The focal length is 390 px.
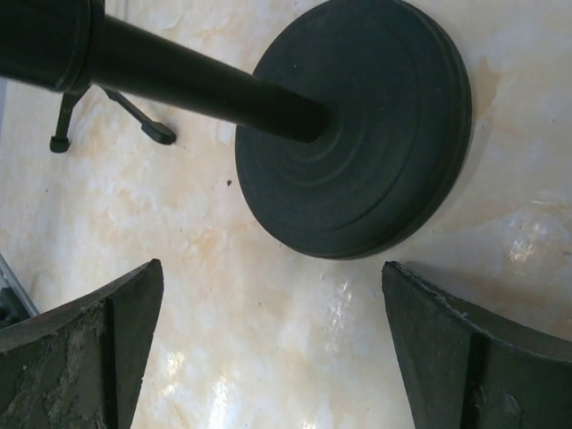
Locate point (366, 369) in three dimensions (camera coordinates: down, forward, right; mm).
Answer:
(64, 158, 33)

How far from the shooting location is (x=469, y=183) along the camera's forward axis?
135 mm

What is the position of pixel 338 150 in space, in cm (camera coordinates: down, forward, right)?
(-2.5, 15.1, 2.0)

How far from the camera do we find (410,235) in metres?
0.148

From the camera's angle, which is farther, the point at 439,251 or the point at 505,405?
the point at 439,251

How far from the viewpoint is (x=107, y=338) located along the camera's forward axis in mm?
99

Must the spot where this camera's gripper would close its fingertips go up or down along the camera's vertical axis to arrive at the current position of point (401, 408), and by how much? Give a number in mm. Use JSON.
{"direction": "down", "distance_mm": 53}

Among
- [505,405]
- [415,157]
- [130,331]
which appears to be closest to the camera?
[505,405]

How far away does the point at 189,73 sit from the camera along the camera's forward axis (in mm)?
107

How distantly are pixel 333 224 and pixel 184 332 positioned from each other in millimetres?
140

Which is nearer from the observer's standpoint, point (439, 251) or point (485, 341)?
point (485, 341)

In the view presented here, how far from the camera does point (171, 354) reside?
252mm

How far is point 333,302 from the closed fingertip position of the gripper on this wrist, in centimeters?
3.7

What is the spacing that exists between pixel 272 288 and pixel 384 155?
0.091 m

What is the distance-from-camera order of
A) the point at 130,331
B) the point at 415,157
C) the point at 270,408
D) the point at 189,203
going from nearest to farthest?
the point at 130,331 < the point at 415,157 < the point at 270,408 < the point at 189,203

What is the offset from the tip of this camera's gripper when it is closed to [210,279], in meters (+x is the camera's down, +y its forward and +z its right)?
(0.017, 0.079, -0.040)

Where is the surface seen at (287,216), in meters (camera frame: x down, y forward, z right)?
(0.001, 0.170, 0.001)

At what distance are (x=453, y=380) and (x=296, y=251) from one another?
10.4 cm

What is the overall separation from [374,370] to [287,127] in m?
0.102

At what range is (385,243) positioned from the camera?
147 millimetres

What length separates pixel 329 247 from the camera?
15.8 centimetres

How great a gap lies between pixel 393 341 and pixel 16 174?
56.7cm

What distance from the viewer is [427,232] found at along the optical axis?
0.144 metres

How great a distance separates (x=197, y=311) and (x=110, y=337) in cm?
13.7

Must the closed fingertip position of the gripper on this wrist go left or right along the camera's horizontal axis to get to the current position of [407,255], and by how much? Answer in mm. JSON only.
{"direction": "right", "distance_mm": 52}

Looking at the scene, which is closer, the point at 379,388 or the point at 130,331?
the point at 130,331

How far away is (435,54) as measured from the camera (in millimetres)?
132
